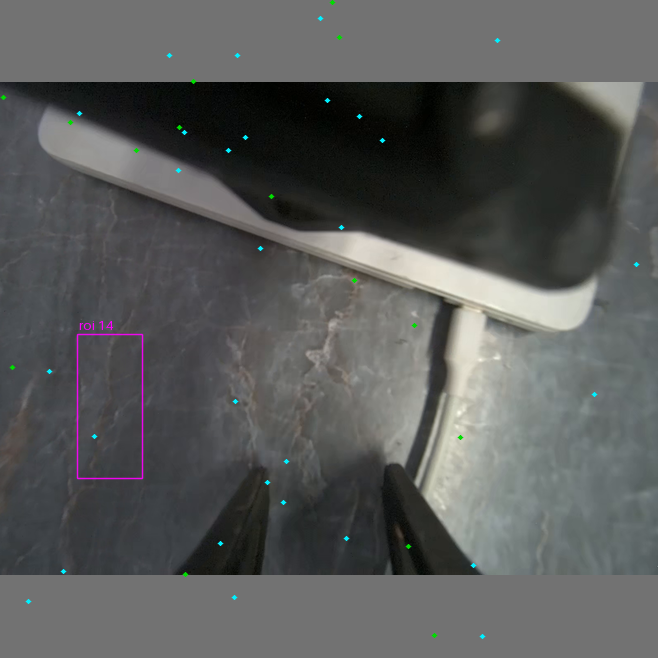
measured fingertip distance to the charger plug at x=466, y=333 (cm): 7.0
